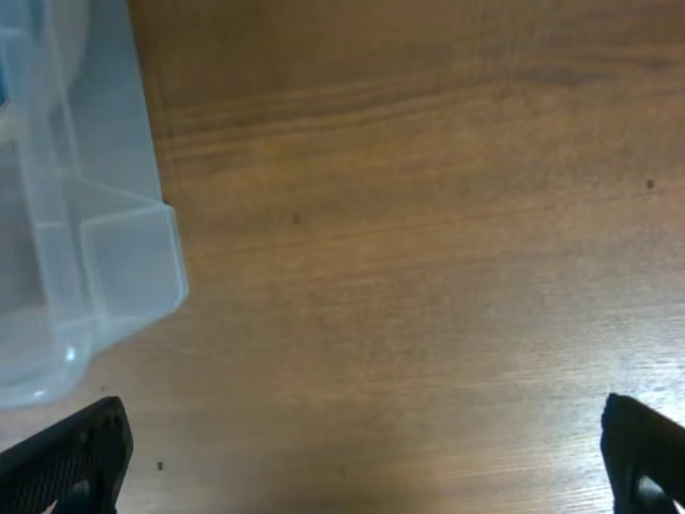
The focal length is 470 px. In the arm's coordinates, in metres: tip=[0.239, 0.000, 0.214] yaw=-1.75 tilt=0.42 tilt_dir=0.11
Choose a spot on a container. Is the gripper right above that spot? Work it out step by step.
Container: at (67, 221)
Where the gripper would land: (399, 296)
Error right in the image ≈ -0.229 m
Error up in the image ≈ 0.048 m
Image right, in the arm's axes = (cos(yaw), sin(yaw)) = (cos(-1.75), sin(-1.75)) = (-0.178, -0.984)
Image up, in the arm's axes = (-sin(yaw), cos(yaw)) = (0.984, -0.178)
Move = error right × image right + error up × image up = -0.229 × (-0.178, -0.984) + 0.048 × (0.984, -0.178) = (0.088, 0.217) m
New position = tip + move = (0.239, 0.000) + (0.088, 0.217) = (0.327, 0.217) m
Length of the move = √(0.088² + 0.217²) = 0.234 m
Lined up (within 0.02 m)? 0.234 ≥ 0.02, so no
